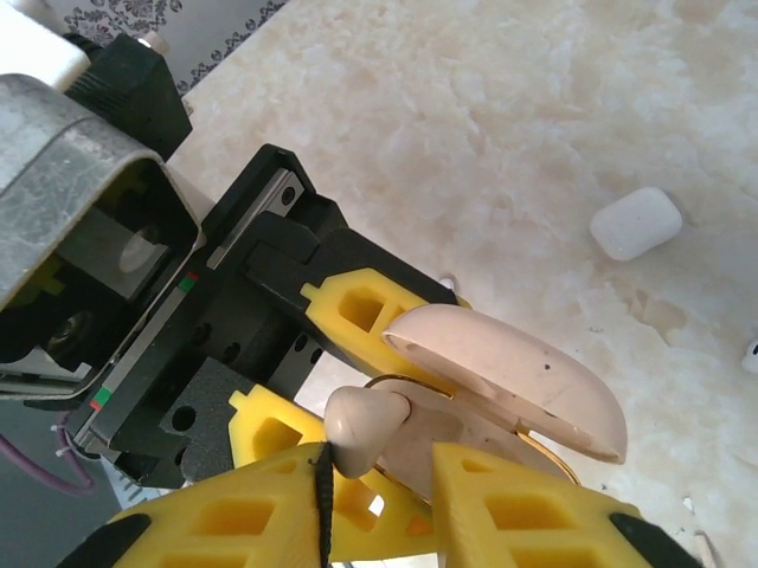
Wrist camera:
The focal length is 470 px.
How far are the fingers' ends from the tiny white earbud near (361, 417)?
0.5 inches
